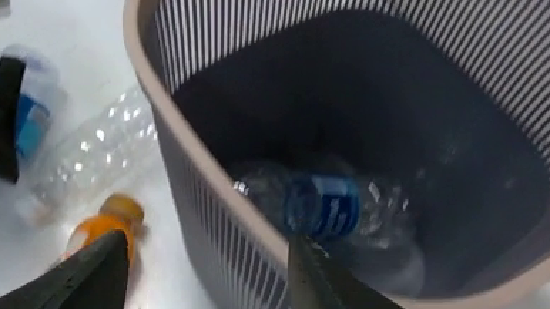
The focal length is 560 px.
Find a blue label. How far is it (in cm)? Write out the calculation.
Position in the image: (336, 194)
Endpoints: (285, 208), (359, 208)
Size in pixels = 359 − 285 = 74 px
Real size ≈ 6.3 cm
Distance = focal length × real size / size in pixels = 560 × 6.3 / 74 = 47.7 cm
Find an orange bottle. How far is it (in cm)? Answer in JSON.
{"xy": [121, 212], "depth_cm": 50.9}
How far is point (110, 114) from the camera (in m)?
0.599
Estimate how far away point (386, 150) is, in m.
0.495
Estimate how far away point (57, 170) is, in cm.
56.7
